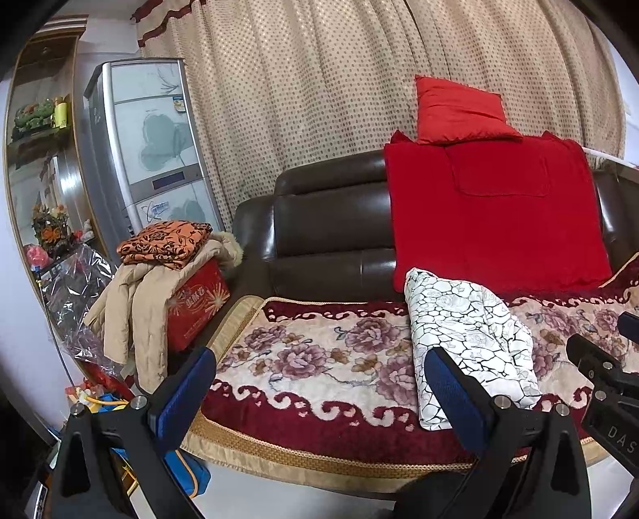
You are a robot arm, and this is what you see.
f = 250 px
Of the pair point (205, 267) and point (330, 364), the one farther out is point (205, 267).
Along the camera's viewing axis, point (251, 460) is 40 cm out.
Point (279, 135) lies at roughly 105 cm from the camera.
